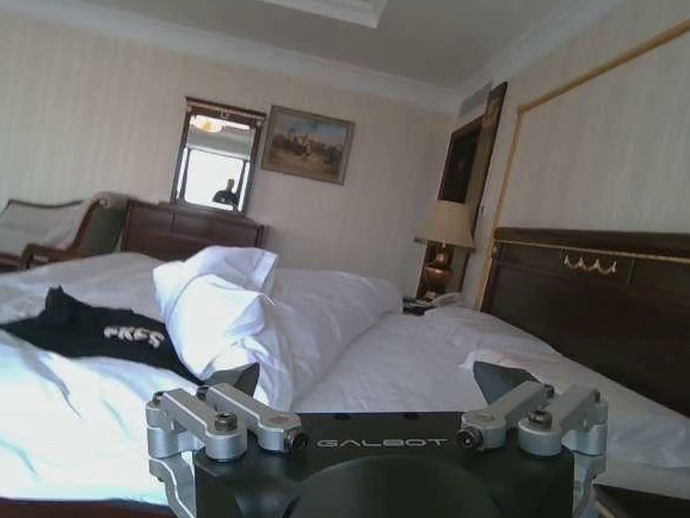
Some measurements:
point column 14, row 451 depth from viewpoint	0.80 m
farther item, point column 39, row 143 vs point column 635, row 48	point column 39, row 143
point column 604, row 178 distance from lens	1.96 m
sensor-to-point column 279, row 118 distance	4.24 m
